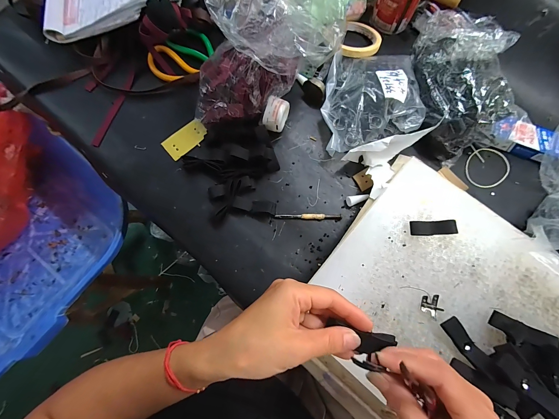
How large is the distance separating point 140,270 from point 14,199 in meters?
0.539

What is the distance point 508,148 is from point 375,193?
23.5 cm

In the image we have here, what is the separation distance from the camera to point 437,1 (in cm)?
42.4

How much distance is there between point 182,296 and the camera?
3.416 ft

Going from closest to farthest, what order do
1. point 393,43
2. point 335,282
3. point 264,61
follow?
point 264,61, point 335,282, point 393,43

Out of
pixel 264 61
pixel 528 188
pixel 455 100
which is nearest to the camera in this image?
pixel 264 61

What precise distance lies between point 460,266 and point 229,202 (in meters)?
0.298

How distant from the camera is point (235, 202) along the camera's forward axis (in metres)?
0.349

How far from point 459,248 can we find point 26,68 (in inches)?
27.69

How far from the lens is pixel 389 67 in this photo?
1.247 feet

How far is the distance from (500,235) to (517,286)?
0.061 metres

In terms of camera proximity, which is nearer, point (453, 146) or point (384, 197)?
point (384, 197)

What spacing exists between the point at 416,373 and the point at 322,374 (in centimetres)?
14.8

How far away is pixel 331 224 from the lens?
0.363 meters

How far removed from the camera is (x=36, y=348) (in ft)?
1.361

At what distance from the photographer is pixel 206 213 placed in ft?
1.157

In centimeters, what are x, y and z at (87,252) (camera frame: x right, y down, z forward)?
(-45.7, 10.2, 60.5)

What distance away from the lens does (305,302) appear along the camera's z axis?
0.671 ft

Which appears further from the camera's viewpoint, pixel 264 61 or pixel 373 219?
pixel 373 219

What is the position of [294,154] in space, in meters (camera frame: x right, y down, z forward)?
(0.024, -0.084, 0.388)

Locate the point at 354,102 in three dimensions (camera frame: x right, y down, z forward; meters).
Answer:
(0.109, -0.155, 0.368)

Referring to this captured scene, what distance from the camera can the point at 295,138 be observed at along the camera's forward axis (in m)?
0.394
